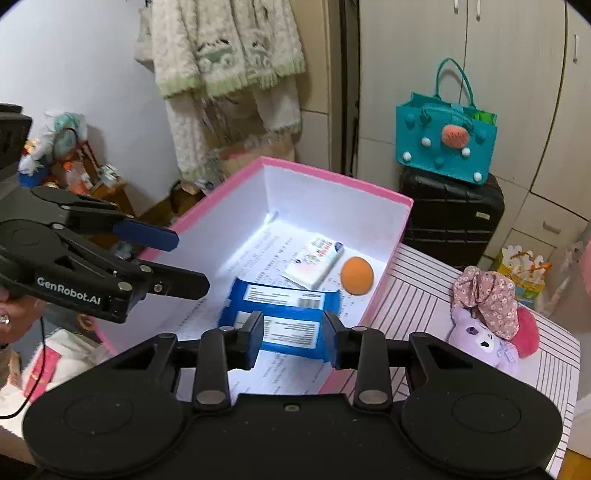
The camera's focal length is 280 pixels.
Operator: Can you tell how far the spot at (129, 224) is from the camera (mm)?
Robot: 183
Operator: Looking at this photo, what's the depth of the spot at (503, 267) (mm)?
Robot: 849
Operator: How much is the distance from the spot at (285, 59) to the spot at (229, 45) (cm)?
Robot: 22.8
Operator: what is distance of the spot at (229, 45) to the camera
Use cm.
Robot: 64.9
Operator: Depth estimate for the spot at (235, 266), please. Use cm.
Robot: 35.4
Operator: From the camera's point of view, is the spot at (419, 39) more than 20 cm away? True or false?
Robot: true
